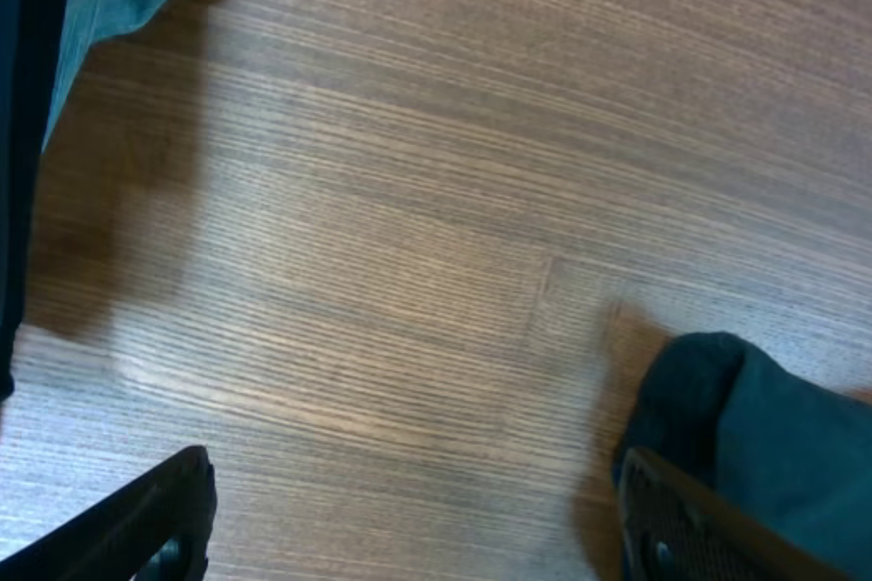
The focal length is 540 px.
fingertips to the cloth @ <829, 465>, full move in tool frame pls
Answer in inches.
Right: 7.0 inches, then down: 3.9 inches, then forward: 4.0 inches
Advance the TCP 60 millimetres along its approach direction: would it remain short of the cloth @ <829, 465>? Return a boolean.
True
